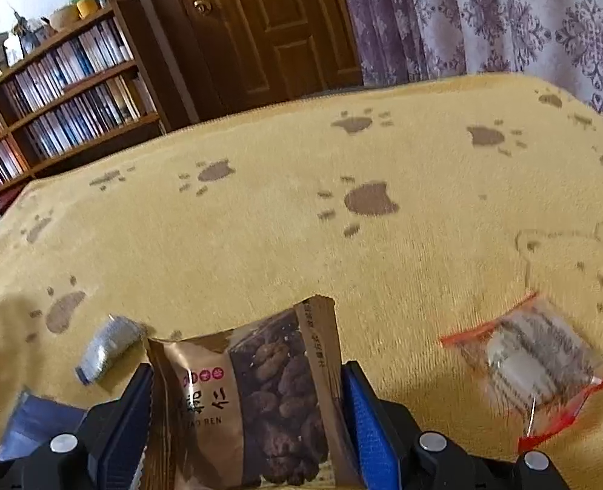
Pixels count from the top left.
Weighing the blue-and-white pouch at (x=33, y=419) against the point at (x=47, y=34) for camera distance, the nearer is the blue-and-white pouch at (x=33, y=419).
The Euclidean distance from the worktop at (x=373, y=261) to the small silver sachet at (x=108, y=344) measures 161 mm.
When the point at (x=325, y=339) and the worktop at (x=373, y=261) are compared by camera distance, the farther is the worktop at (x=373, y=261).
The camera is separated from the small silver sachet at (x=108, y=344) by 190 mm.
The distance from the camera to the point at (x=438, y=26) is 808 mm.
Measured from the camera, the point at (x=7, y=409) is 175 mm away.
